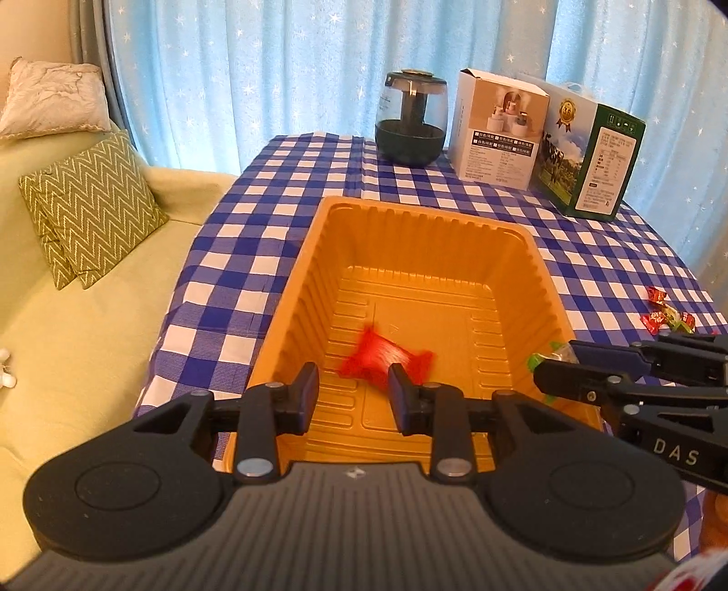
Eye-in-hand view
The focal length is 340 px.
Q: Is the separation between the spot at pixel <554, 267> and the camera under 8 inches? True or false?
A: false
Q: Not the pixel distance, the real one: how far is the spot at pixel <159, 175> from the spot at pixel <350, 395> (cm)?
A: The distance is about 105.0 centimeters.
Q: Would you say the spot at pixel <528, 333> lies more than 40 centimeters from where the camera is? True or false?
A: false
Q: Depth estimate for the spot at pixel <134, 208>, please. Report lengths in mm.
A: It's 864 millimeters away.
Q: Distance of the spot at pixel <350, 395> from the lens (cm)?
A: Depth: 24.3 centimeters.
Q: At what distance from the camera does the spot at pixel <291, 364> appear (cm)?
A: I'd estimate 20.4 centimeters.
